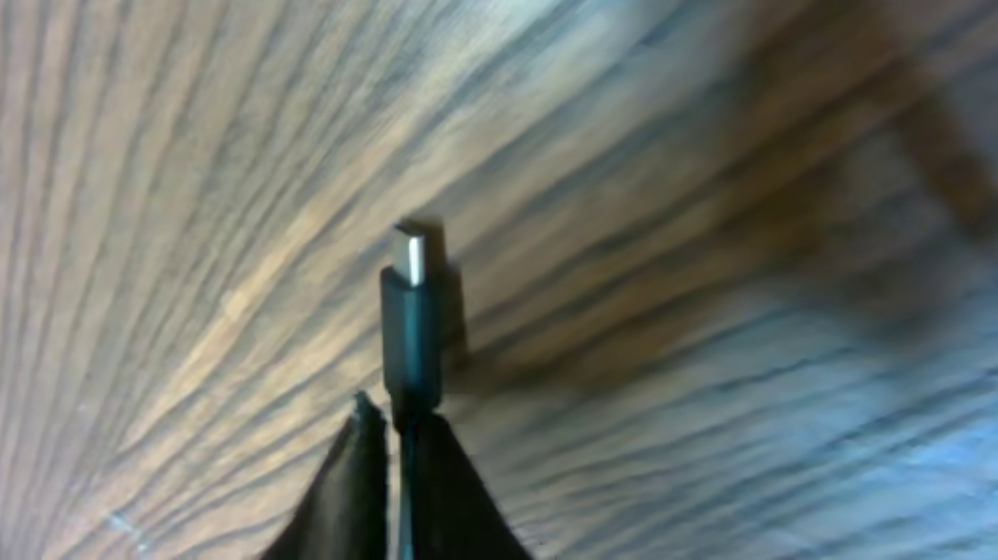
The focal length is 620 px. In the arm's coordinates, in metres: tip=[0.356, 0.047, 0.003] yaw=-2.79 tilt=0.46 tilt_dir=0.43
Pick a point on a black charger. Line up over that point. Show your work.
Black charger: at (414, 332)
Going straight down, the gripper lands at: (443, 394)
Offset right in the image ≈ -0.003 m
Offset up in the image ≈ 0.016 m
Image right, in the arm's axes = (cos(yaw), sin(yaw)) = (cos(-2.79), sin(-2.79)) = (-0.939, -0.344)
Image up, in the arm's axes = (-sin(yaw), cos(yaw)) = (0.344, -0.939)
Move = offset right * image right + offset up * image up = -0.003 * (-0.939, -0.344) + 0.016 * (0.344, -0.939) = (0.008, -0.014) m
Goal = tip + move = (0.356, 0.047) + (0.008, -0.014) = (0.364, 0.033) m
Length of the move = sqrt(0.008^2 + (-0.014)^2) = 0.016 m
Already lined up (within 0.02 m)? 0.016 < 0.02, so yes
